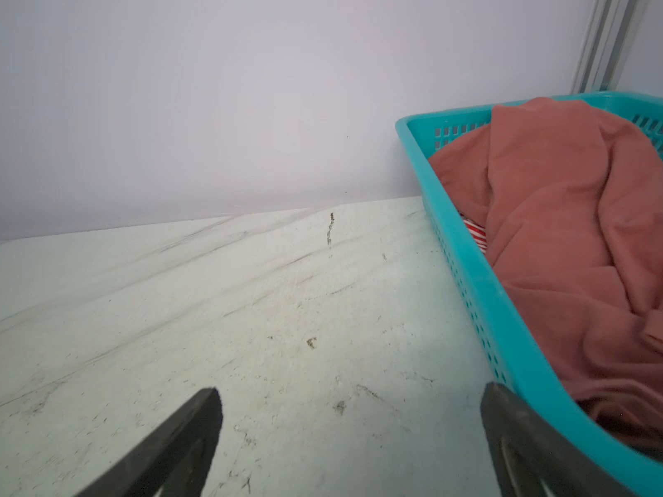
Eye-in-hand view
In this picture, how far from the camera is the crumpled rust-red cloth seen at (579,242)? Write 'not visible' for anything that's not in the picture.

It's about 7.6 in away.

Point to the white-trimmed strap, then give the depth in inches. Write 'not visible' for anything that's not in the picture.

not visible

